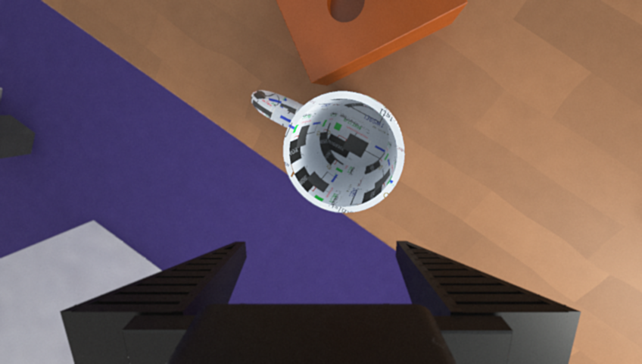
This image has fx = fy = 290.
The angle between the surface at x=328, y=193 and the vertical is 1°.
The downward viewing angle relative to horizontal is 69°.
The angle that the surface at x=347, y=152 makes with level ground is 0°.
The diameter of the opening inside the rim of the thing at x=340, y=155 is 6.4 cm.
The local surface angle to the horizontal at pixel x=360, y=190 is 87°.
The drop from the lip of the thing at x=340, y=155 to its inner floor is 8.0 cm.
